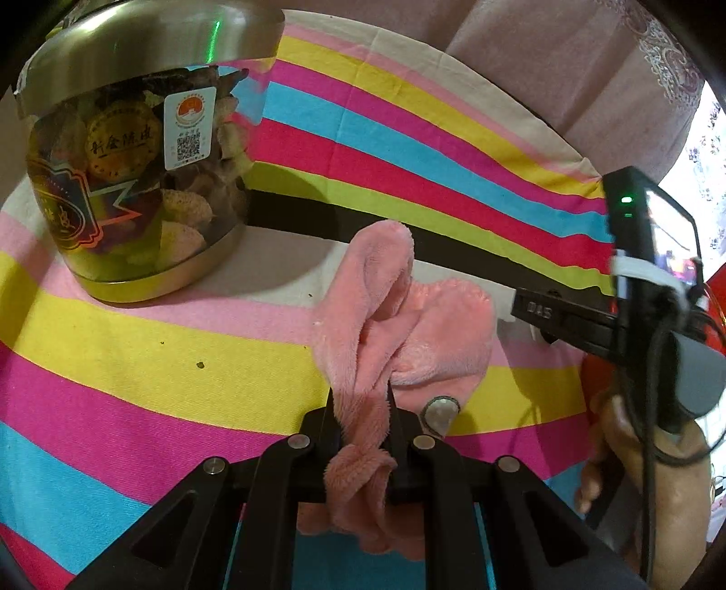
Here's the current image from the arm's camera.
depth to the surface at (420,266): 20 cm
the surface at (220,143) distance from lens: 9 cm
the surface at (183,473) range from camera: 8 cm
the surface at (203,219) distance from lens: 11 cm
nearer to lens (the surface at (288,431) / the surface at (363,162)): the surface at (288,431)
